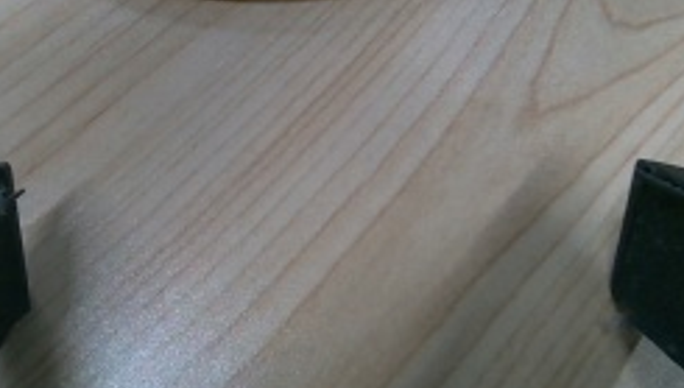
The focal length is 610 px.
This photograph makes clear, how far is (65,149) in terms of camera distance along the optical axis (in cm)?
10.3

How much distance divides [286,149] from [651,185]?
5.6 cm

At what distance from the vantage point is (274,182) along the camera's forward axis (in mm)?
106

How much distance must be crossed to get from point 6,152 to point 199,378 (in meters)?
0.053

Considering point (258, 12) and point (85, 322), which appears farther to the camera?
point (258, 12)

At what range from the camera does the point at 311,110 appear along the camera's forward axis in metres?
0.111

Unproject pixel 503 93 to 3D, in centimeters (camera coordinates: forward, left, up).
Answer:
(11.7, -3.0, 1.9)

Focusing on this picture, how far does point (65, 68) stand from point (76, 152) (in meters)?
0.018

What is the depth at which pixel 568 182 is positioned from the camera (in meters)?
0.112

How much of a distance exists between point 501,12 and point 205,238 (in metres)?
0.074

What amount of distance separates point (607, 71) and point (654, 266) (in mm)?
52

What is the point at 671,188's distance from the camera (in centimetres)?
7.8

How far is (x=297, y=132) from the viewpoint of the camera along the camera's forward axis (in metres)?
0.109

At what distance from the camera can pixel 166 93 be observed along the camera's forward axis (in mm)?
109

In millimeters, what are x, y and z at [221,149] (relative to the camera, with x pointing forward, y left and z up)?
(107, 22, 8)

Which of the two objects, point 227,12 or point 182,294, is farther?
point 227,12

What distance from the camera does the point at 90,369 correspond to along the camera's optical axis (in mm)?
91

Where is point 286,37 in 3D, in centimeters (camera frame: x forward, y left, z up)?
(11.7, 1.1, 3.1)

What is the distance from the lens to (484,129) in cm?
11.4

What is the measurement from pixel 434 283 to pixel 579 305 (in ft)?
0.075

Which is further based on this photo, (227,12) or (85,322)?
(227,12)
